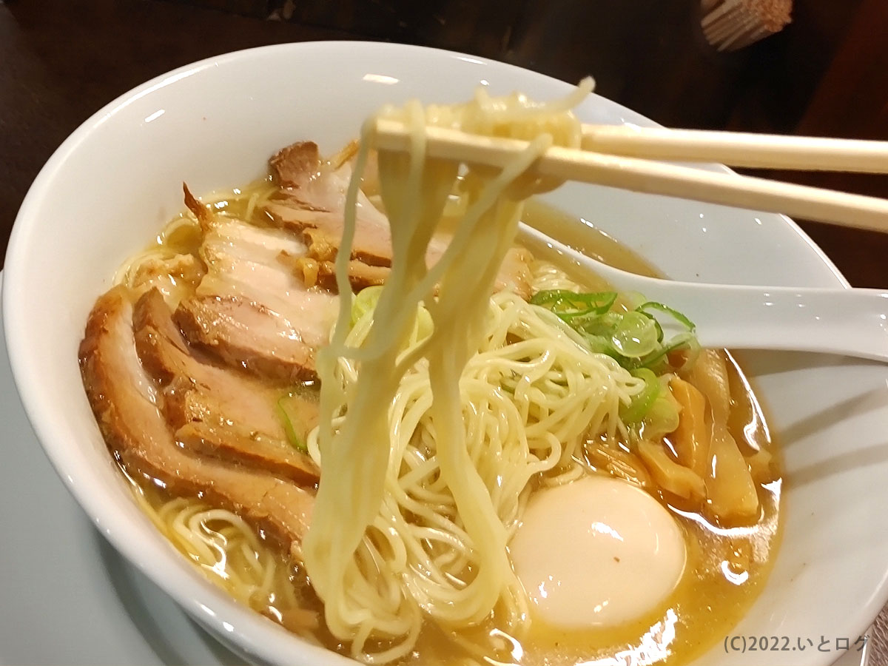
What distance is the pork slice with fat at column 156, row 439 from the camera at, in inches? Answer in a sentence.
The range from the camera to the pork slice with fat at column 156, row 439 is 10.6in.
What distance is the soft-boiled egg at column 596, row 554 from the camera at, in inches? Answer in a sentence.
The range from the camera to the soft-boiled egg at column 596, row 554 is 11.0in.
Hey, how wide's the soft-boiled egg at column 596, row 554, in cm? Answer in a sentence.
The estimated width of the soft-boiled egg at column 596, row 554 is 4.5cm.
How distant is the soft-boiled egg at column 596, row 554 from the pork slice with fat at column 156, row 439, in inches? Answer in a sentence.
Between the pork slice with fat at column 156, row 439 and the soft-boiled egg at column 596, row 554, the distance is 4.6in.
